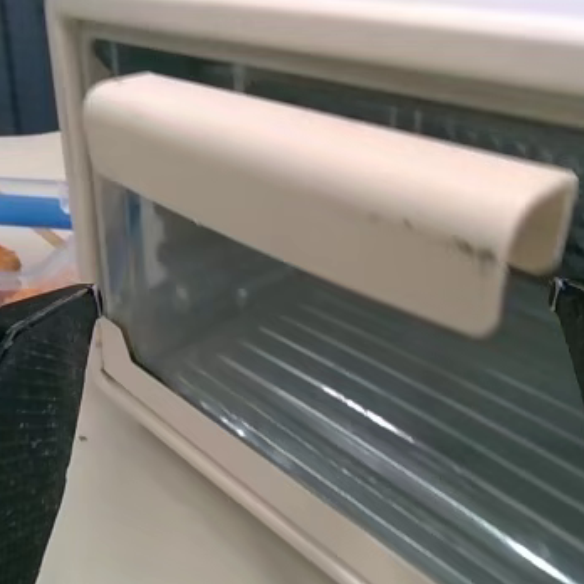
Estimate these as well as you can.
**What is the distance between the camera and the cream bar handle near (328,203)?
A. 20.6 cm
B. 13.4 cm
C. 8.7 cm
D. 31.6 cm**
B

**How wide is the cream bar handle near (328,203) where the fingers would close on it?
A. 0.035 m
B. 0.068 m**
A

